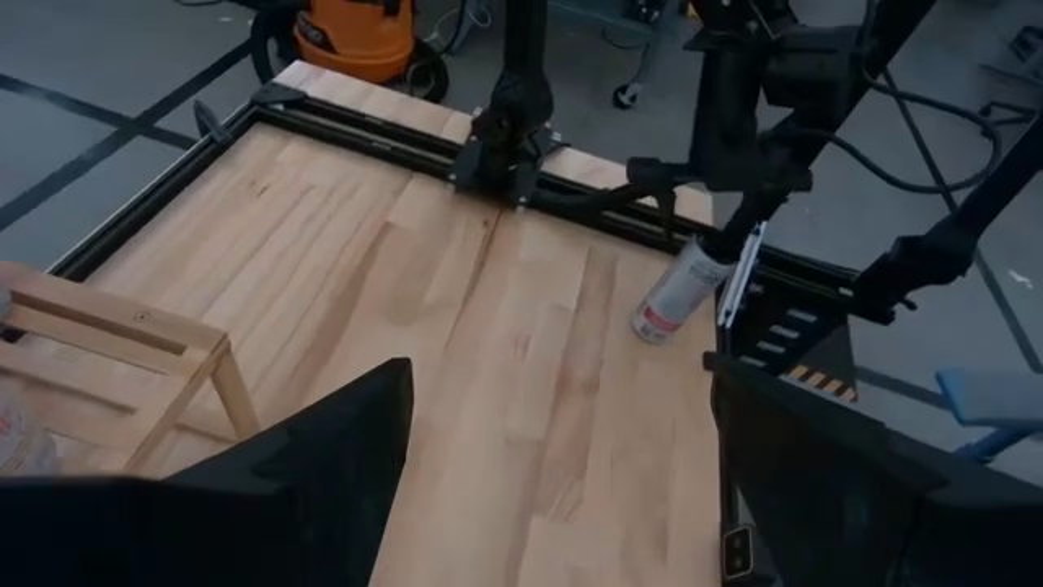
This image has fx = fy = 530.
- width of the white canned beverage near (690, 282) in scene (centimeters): 5
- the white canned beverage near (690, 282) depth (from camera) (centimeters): 61
